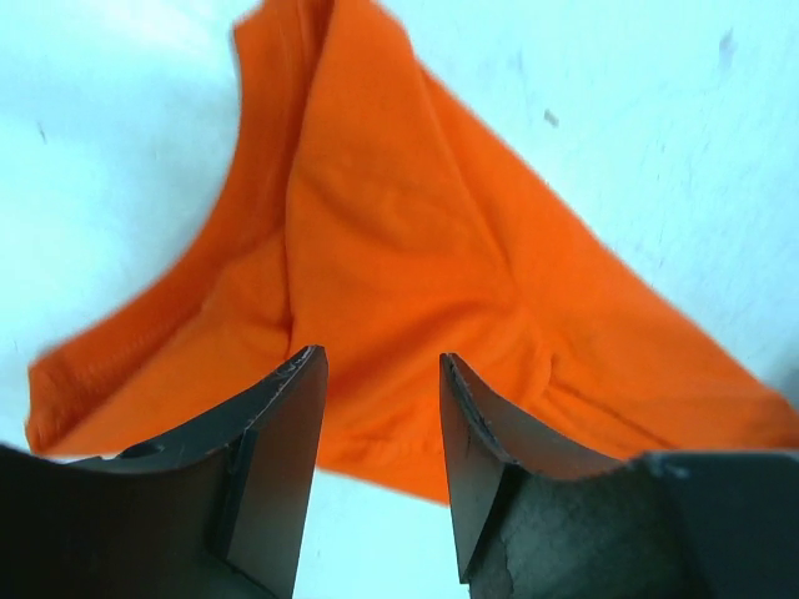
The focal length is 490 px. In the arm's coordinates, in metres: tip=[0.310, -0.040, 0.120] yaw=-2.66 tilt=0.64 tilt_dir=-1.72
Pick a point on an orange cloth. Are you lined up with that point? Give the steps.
Orange cloth: at (400, 238)
Going straight down, the gripper lands at: (308, 272)
Gap right in the picture ≈ 0.045 m
Gap up in the picture ≈ 0.013 m
Picture right, in the arm's axes = (cos(yaw), sin(yaw)) = (cos(-2.66), sin(-2.66)) = (-0.886, -0.463)
Picture up, in the arm's axes = (-sin(yaw), cos(yaw)) = (0.463, -0.886)
Move = gap right · picture right + gap up · picture up = 0.045 · (-0.886, -0.463) + 0.013 · (0.463, -0.886) = (-0.034, -0.032) m
Target = tip + move = (0.310, -0.040) + (-0.034, -0.032) = (0.276, -0.072) m
Distance to move = √((-0.034)² + (-0.032)²) = 0.047 m
Lined up (within 0.02 m)? 0.047 ≥ 0.02, so no
